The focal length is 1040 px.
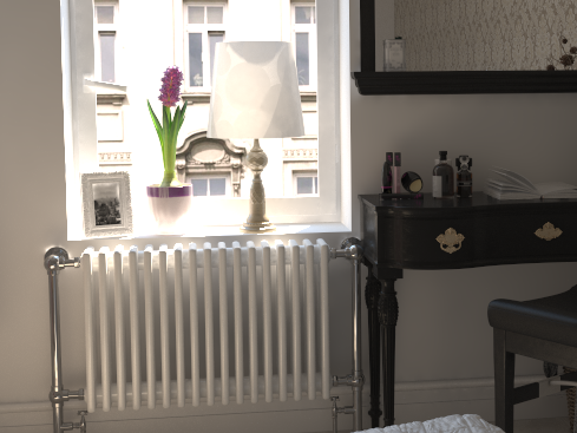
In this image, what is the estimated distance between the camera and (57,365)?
135 inches

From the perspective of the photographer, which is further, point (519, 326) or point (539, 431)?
point (539, 431)

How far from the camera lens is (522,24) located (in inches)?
139

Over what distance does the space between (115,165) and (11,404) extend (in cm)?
88

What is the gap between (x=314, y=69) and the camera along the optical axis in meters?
3.76

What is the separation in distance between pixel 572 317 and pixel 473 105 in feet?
3.58

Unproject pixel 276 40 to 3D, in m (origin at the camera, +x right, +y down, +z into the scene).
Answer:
(-0.04, -0.63, 3.73)

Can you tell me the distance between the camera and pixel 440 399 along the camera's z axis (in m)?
3.68

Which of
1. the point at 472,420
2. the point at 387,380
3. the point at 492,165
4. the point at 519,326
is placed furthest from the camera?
the point at 492,165

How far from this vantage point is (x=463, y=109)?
357 centimetres

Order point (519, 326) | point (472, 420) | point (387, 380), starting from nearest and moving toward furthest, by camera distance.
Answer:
point (472, 420)
point (519, 326)
point (387, 380)

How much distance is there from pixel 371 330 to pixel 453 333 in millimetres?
312

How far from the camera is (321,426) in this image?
3.65 metres

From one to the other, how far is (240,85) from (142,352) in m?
0.96

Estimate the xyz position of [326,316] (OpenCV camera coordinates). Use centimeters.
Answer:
(13, 33, 345)

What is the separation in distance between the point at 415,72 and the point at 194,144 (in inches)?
33.3

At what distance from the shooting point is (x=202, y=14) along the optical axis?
3.70 meters

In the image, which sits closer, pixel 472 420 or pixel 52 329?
pixel 472 420

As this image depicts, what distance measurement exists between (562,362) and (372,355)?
95cm

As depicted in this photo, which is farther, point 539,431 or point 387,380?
point 539,431

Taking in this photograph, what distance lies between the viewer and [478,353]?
3.68 meters

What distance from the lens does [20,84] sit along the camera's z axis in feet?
11.2

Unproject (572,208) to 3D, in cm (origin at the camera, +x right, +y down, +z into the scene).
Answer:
(90, -3, 326)
